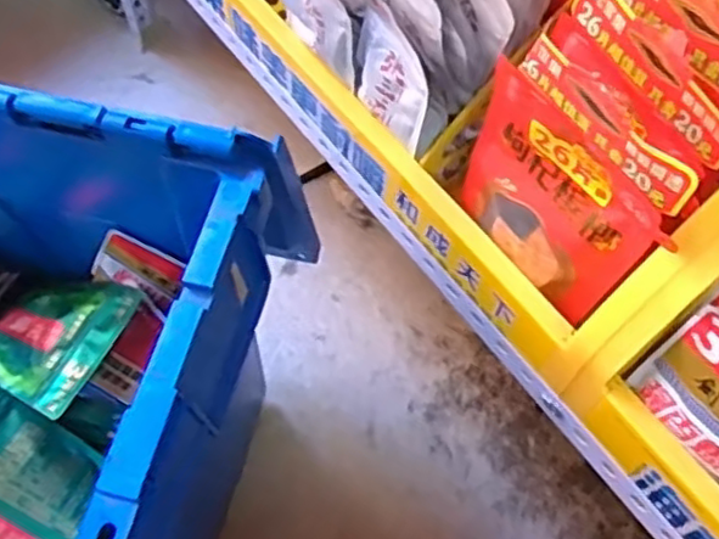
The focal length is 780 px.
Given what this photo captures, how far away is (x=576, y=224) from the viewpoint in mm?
439

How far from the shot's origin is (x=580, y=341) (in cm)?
44.0

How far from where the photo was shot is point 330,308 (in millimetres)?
763

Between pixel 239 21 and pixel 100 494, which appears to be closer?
pixel 100 494

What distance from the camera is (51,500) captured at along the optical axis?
448 millimetres

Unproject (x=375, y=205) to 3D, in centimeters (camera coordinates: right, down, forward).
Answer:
(1.2, -4.7, 56.5)

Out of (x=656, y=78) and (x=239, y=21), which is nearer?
(x=656, y=78)

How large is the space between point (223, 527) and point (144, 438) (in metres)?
0.32

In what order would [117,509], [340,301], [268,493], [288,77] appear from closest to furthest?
[117,509] → [288,77] → [268,493] → [340,301]

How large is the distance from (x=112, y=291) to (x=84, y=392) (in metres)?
0.07

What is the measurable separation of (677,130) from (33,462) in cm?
40.1

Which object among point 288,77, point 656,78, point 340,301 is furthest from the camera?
point 340,301

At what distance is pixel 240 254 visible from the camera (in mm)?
419

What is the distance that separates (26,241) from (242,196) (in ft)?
0.86

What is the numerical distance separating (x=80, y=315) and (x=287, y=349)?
0.24 m

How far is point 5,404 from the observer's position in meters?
0.48

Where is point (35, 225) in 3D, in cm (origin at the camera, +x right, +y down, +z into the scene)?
(-23.9, -3.3, 58.6)

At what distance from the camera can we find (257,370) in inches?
27.39

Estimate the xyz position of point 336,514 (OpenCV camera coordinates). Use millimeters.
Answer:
(-19, 203, 660)

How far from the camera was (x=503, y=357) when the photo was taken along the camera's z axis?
0.51m

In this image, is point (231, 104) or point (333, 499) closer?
point (333, 499)

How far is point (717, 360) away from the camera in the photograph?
388 millimetres

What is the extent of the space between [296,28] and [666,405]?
0.35 meters
